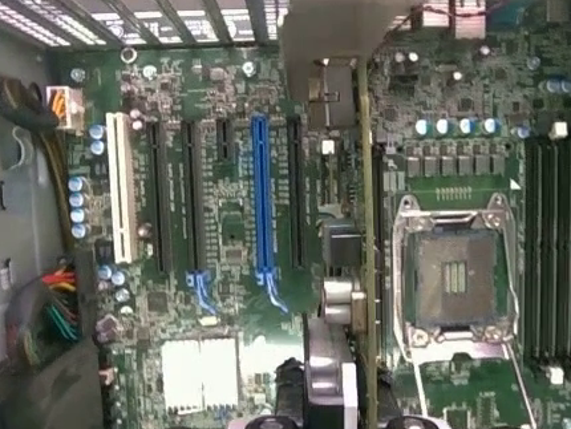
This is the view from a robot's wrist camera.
Operator: At what distance from the camera does the point at [493, 294] appear? Round it. Don't use digits.
Robot: Thirty-two centimetres.
Operator: What's the difference between how far the point at [489, 276] is and how far the point at [23, 128] is from the camera? Round it. Don't use digits.
Robot: Six centimetres.
Operator: What distance separates the point at [97, 177] from the camera? Round it. Don't use digits.
Robot: Thirty-one centimetres.
Operator: Please tell me the depth of the point at [239, 110] as seen from the camera. Round it. Don't use digits.
Robot: Thirty-one centimetres.
Operator: Checking: how far is the point at [523, 326] from my camera right now? Round it. Don't use digits.
Robot: Thirty-two centimetres.
Operator: For this image, determine the depth of the point at [421, 395]. Round it. Don't use digits.
Robot: Thirty-two centimetres.
